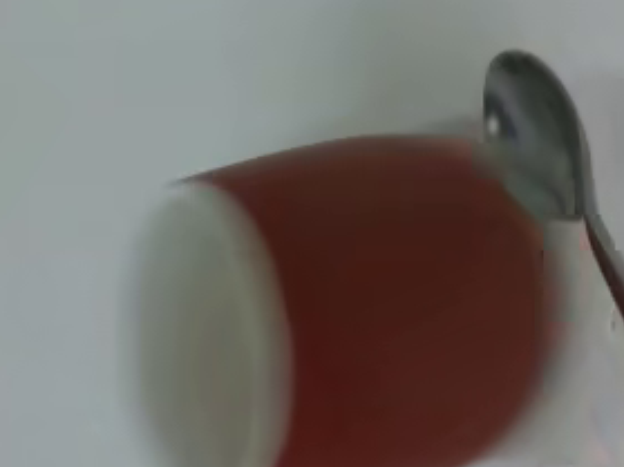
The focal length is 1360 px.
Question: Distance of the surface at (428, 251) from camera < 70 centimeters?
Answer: yes

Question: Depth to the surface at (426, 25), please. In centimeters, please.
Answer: 38 centimeters

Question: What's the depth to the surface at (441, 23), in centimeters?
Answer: 38 centimeters

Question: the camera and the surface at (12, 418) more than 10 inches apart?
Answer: yes

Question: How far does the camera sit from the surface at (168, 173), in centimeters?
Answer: 50 centimeters

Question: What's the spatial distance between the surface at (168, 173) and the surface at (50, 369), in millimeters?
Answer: 149 millimeters

